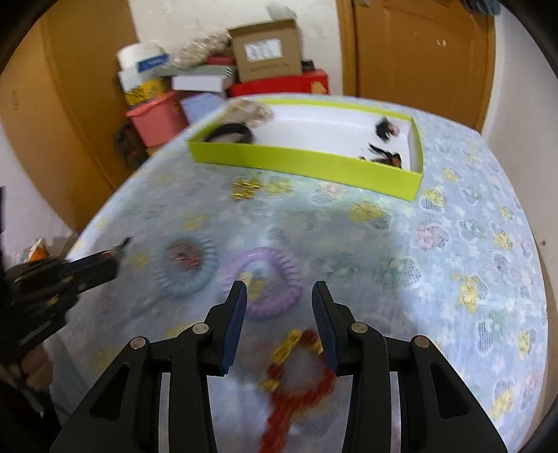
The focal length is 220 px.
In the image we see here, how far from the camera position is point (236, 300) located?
0.097m

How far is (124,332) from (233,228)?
135mm

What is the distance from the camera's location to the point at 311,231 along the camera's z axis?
0.168 m

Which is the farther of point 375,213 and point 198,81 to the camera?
point 198,81

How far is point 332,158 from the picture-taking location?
7.05 inches

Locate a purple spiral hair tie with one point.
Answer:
(264,253)

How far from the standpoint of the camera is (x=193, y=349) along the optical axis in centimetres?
6.3

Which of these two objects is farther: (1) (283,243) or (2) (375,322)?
(1) (283,243)

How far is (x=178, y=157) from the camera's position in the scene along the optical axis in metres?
0.290

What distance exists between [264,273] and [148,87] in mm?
905

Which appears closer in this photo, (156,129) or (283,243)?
(283,243)

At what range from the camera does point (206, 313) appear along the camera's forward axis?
13.6cm

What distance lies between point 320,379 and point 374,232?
0.378ft

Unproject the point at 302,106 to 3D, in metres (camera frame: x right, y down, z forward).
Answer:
(0.038, -0.199, 0.291)

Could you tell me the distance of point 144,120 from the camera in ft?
2.187

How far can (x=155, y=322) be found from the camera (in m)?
0.134

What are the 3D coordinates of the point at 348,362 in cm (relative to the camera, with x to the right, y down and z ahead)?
(2.5, 4.5, 6.2)
